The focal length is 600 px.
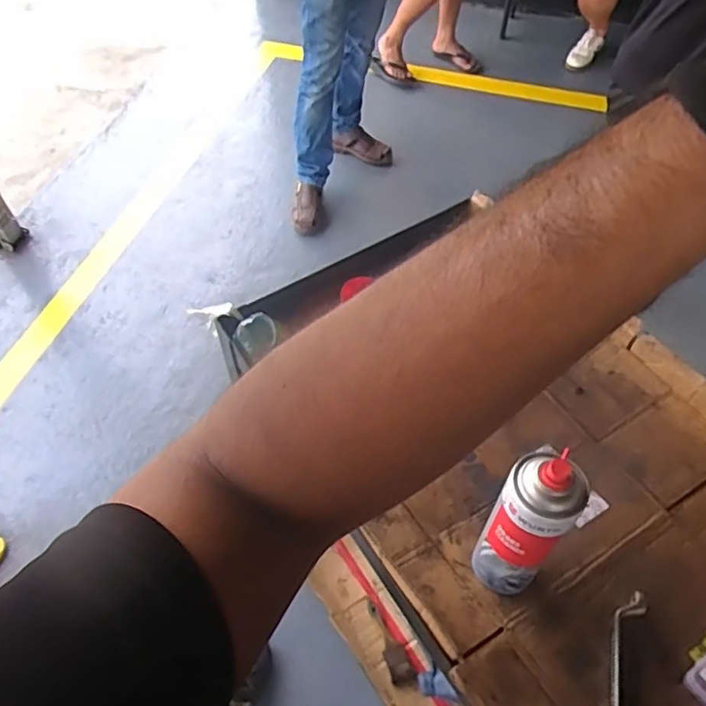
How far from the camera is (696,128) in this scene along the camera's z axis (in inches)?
6.95

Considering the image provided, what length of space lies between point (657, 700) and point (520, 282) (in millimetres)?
586

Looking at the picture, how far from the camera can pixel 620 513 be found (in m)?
0.70

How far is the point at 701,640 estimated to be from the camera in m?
0.63

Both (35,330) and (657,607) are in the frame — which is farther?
(35,330)

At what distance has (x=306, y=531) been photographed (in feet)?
0.89

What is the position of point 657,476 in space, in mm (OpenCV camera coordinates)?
(356, 147, 726)

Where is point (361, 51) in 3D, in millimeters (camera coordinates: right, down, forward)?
(24, -1077, 2215)

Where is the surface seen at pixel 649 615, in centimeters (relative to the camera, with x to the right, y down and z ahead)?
(30.7, 27.4, 63.7)

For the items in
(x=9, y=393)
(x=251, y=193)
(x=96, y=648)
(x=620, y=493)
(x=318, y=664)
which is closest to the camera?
(x=96, y=648)

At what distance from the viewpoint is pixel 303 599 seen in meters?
1.29

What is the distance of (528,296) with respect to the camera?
202 millimetres

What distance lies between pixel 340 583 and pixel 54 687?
1250 millimetres

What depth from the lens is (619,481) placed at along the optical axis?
720mm

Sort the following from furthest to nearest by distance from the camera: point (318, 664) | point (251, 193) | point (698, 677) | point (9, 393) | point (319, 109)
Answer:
point (251, 193) → point (319, 109) → point (9, 393) → point (318, 664) → point (698, 677)

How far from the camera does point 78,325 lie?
1.94 metres

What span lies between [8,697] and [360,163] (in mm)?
2305

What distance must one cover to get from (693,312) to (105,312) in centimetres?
191.8

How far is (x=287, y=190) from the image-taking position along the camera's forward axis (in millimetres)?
2340

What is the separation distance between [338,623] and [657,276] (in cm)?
128.1

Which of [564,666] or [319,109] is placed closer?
[564,666]

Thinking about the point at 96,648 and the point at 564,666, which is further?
the point at 564,666

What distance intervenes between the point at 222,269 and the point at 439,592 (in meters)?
1.64
